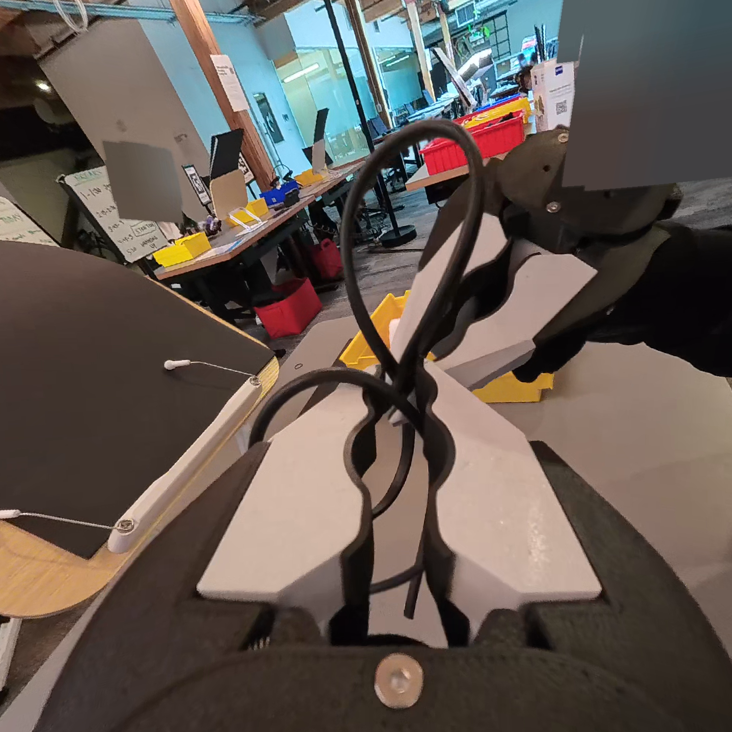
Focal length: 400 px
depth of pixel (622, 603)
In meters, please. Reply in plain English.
The depth of pixel (622, 603) is 0.054 m.
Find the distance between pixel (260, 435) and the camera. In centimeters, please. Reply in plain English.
From the viewpoint of this photo, pixel (260, 435) is 14.0 cm away.
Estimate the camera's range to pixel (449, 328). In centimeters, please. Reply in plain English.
From the lens, pixel (449, 328) is about 17.5 cm away.
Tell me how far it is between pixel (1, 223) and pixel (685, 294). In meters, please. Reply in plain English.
The actual distance between pixel (1, 223) and pixel (685, 294) is close to 1.784 m.
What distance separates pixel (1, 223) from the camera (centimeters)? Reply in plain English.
The camera sees pixel (1, 223) at a depth of 139.0 cm.
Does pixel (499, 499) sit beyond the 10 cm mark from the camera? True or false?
false
